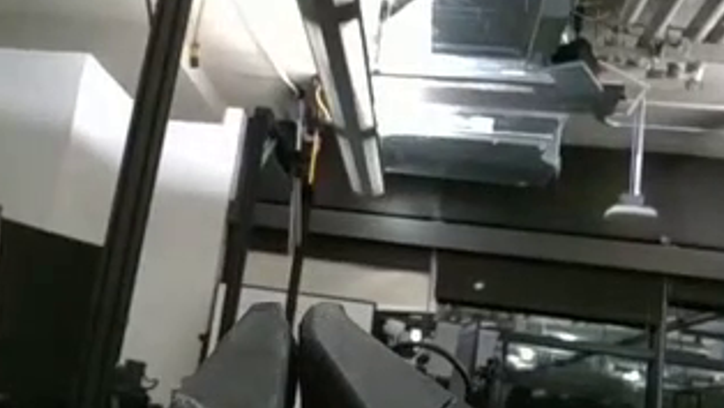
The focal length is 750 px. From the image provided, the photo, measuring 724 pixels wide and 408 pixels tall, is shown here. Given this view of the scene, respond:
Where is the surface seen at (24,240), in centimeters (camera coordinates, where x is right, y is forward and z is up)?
(-173.7, 363.4, -18.9)

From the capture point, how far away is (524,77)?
4.048m

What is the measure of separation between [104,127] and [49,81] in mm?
430

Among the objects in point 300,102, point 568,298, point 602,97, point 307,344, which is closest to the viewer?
point 307,344

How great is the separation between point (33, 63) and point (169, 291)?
5.235 ft

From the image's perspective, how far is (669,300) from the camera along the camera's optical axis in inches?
193.80

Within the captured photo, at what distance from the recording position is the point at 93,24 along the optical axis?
4.147 meters

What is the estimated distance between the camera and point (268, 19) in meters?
3.936

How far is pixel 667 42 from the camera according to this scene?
384.4cm

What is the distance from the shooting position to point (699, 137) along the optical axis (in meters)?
4.837

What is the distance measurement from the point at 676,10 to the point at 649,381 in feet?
7.445

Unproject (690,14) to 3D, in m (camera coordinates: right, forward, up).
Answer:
(1.479, 3.734, 0.867)

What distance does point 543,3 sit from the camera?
3.482 metres

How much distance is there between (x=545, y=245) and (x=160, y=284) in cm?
245.9

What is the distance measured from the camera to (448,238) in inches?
200.07

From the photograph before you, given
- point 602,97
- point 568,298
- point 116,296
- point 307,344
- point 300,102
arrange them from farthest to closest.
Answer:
point 568,298 > point 300,102 > point 602,97 > point 116,296 > point 307,344

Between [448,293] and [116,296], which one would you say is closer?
[116,296]

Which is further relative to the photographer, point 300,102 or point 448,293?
point 448,293

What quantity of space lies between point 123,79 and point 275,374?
15.042 ft

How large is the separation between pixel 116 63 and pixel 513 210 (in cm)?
270.3

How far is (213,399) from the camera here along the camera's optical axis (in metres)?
0.073

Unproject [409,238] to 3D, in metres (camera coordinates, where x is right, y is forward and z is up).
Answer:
(0.289, 5.105, -0.230)

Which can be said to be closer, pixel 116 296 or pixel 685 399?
pixel 116 296
